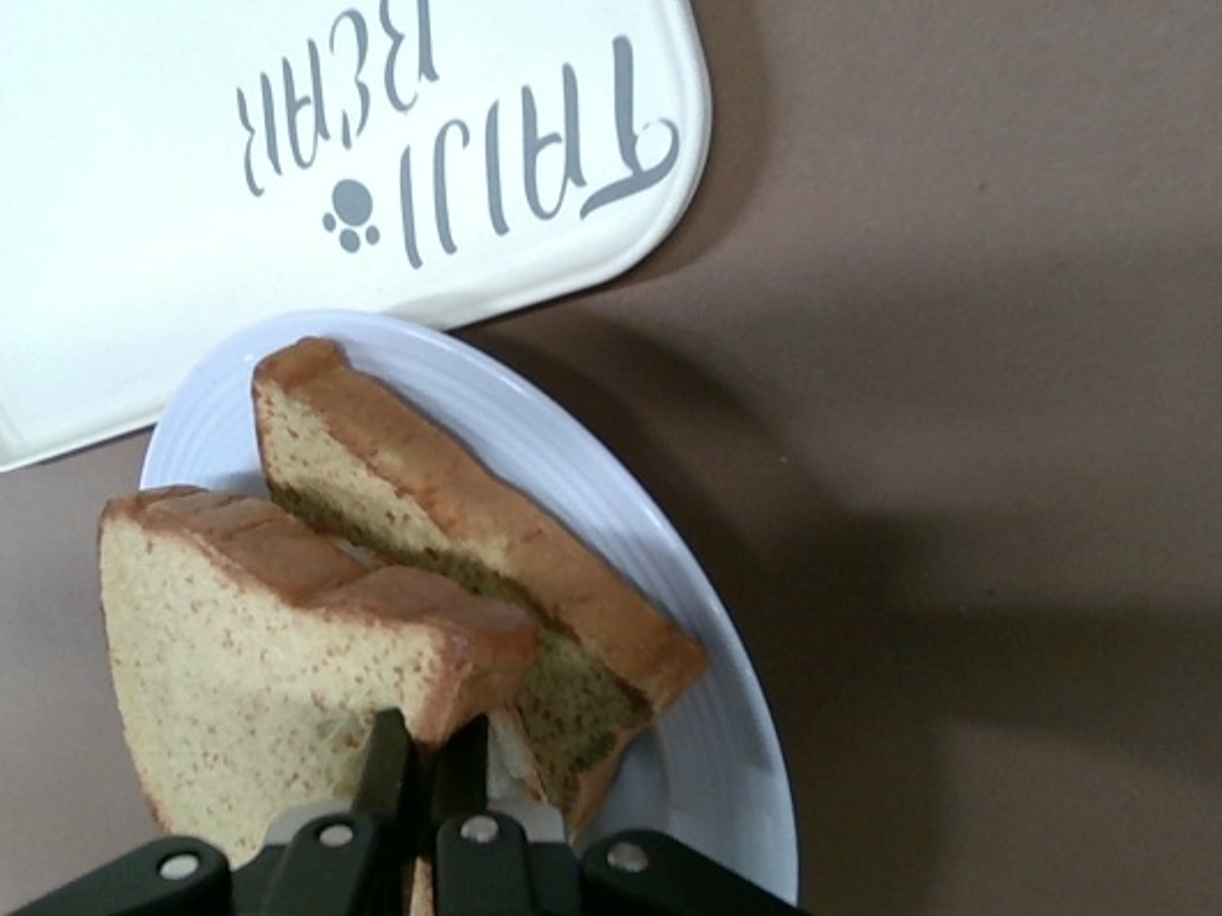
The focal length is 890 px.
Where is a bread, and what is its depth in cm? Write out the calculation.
Position in the image: (355, 459)
Opposite edges: (284, 350), (634, 735)
Size in the image = sqrt((634 - 284)^2 + (735 - 350)^2) = 520 px
True size ≈ 11.1 cm
Depth = focal length * true size / size in the image = 890 * 11.1 / 520 = 19.0 cm
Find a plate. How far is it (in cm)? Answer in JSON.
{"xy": [703, 776], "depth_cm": 18.3}
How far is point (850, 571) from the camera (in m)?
0.185
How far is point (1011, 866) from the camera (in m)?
0.180
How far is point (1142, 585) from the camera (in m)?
0.154
